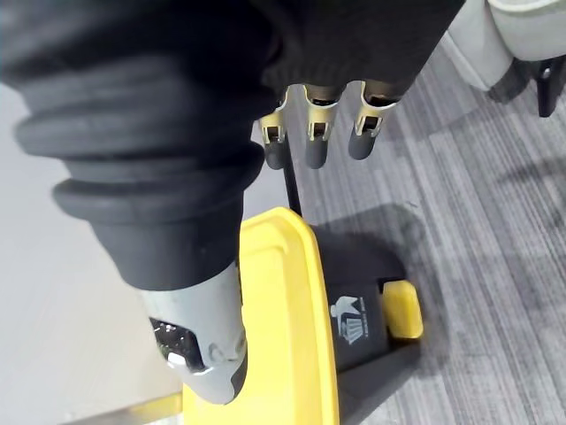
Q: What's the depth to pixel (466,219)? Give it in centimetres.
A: About 56.3cm
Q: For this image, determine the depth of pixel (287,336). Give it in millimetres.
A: About 319mm
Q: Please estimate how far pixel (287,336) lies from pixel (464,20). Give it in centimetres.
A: About 40.9cm
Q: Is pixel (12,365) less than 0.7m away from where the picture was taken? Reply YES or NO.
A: YES
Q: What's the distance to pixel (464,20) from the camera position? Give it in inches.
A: About 11.4in
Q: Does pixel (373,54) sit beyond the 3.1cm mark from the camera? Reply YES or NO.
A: YES
